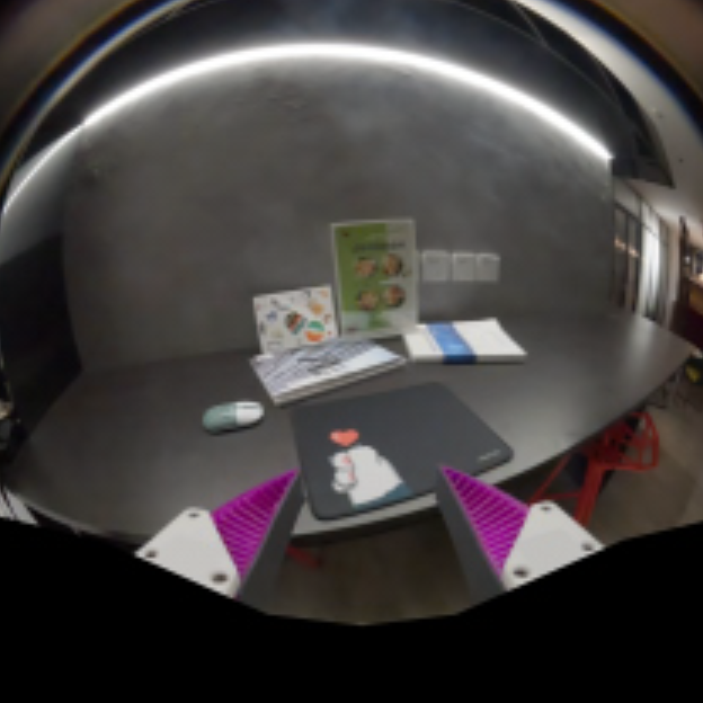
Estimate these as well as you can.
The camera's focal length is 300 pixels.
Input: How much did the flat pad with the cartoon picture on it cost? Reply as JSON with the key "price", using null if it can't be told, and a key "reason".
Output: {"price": null, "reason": "The photo does not show what the pad cost."}
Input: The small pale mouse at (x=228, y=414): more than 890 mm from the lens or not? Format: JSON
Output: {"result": false}
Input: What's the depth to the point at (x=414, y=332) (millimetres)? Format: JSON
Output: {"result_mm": 786}
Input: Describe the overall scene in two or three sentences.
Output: A dark table stands against a grey wall, with a bright curved strip of light above. Various desk items and printed materials are laid out on it, some of them propped up at the back. Two gripper fingers with purple ribbed inner faces reach in from the bottom of the view.
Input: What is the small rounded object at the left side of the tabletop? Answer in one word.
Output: Mouse
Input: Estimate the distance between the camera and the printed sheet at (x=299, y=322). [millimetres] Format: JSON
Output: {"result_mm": 772}
